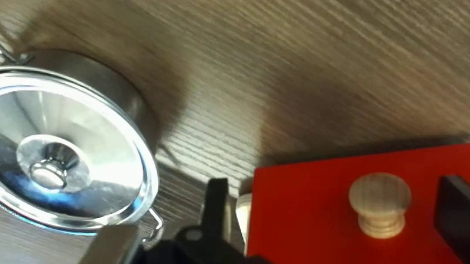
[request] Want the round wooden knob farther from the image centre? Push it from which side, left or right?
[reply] Left
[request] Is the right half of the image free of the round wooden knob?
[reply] No
